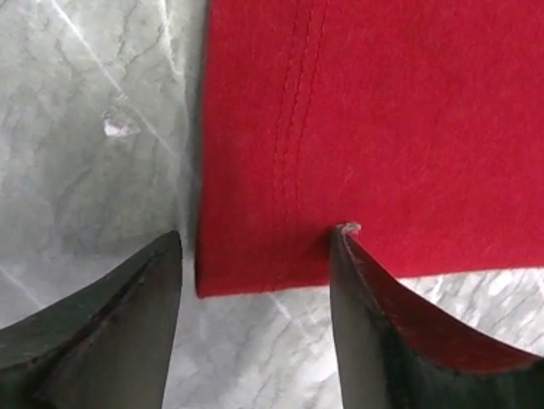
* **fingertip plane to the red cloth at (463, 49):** 3.6 centimeters
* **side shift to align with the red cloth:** Right by 5.4 centimeters
